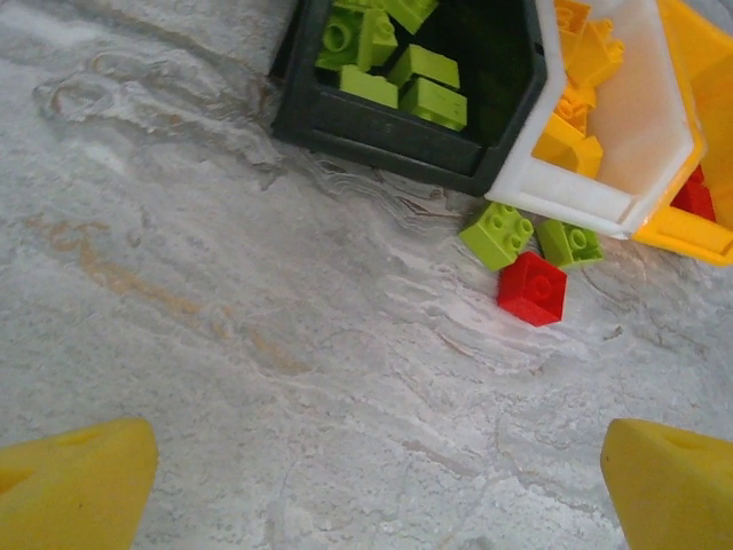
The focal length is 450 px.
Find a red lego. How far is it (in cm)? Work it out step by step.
Position in the image: (533, 289)
Opposite edges: (500, 270), (563, 306)
Size in the image = sqrt((563 - 500)**2 + (306 - 270)**2) = 73 px
Real size ~ 4.0 cm
Distance = focal length * real size / size in the image = 450 * 4.0 / 73 = 24.7 cm
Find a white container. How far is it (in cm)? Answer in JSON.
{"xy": [624, 139], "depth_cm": 30.2}
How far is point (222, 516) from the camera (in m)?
0.171
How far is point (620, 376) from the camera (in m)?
0.298
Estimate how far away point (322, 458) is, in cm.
19.5
